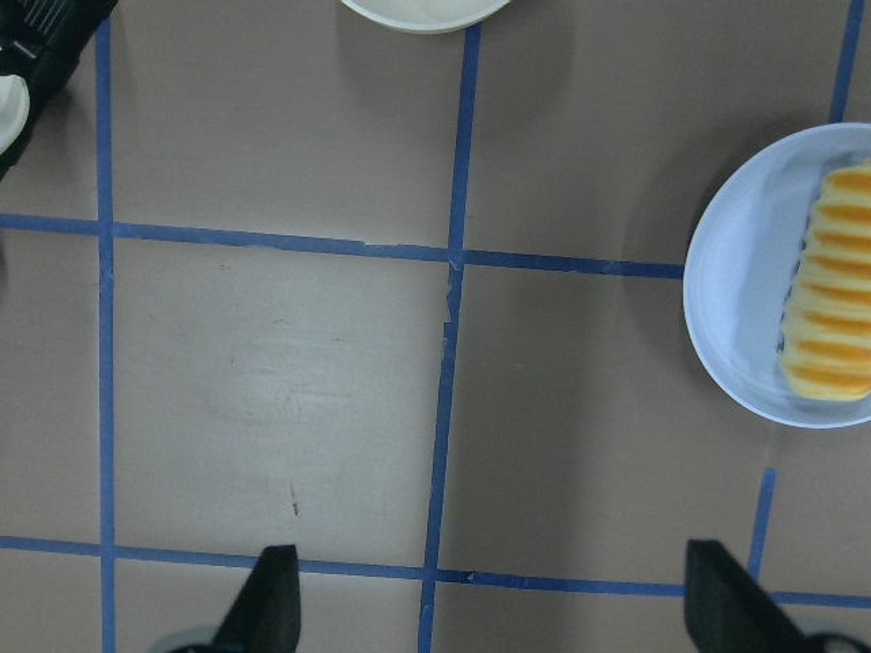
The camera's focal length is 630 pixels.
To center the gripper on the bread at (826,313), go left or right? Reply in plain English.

From the hand's current position, the bread at (826,313) is to the right.

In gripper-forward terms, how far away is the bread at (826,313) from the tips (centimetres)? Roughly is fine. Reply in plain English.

To be level with the bread at (826,313), the gripper must still advance 24cm.

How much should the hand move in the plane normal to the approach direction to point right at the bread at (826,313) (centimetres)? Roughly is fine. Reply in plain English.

Aligning the claw with the bread at (826,313) in the tool frame takes 23cm to the right and 4cm up.

